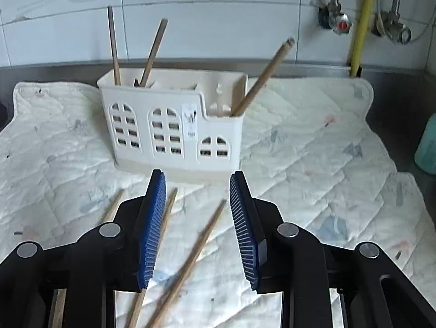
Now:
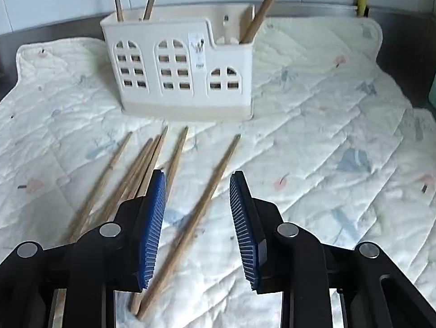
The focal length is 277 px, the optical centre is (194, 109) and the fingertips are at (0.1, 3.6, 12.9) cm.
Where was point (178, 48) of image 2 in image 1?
[171, 116]
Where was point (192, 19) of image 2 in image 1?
[186, 91]
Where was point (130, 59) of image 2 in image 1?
[125, 120]
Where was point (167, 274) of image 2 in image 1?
out of view
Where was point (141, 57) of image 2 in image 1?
[136, 120]
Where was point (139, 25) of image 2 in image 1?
[134, 91]
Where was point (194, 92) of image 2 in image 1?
[185, 156]
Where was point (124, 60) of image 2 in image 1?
[119, 121]
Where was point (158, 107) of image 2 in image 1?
[150, 166]
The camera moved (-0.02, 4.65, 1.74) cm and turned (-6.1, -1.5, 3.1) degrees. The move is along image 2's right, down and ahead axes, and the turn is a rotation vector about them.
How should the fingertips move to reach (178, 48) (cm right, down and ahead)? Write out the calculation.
Match in image 1: (171, 116)
Lens distortion: small
Corrected for the turn = (171, 116) rotated by (6.1, 1.5, -3.1) degrees = (178, 88)
Shift in y = 88 - 48 = 40 px
Pixels from centre = 88 - 109 = -21 px
Depth = (focal length * move down - pixels from centre * move ahead) / shift = (277 * 4.65 - (-21) * 1.74) / 40 = (1288.05 - (-36.54)) / 40 = 1324.59 / 40 = 33.1 cm
Right of the camera = (x - centre x) * depth / focal length = (178 - 194) * 33.1 / 277 = -1.9 cm
Down from the camera = (y - centre y) * depth / focal length = (48 - 109) * 33.1 / 277 = -7.3 cm
Offset = (right, down, depth) - fingertips = (-1.9, -7.3, 33.1) - (0.1, 3.6, 12.9) = (-2.0, -10.9, 20.2) cm
Between the fingers? no
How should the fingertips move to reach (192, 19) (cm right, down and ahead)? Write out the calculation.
Match in image 1: (186, 91)
Lens distortion: too large to triangulate
Estimated depth ~ 30.0 cm
Right of the camera ~ -0.3 cm
Down from the camera ~ -10.1 cm
Offset = (right, down, depth) - fingertips = (-0.3, -10.1, 30.0) - (0.1, 3.6, 12.9) = (-0.4, -13.7, 17.1) cm
Between the fingers? no
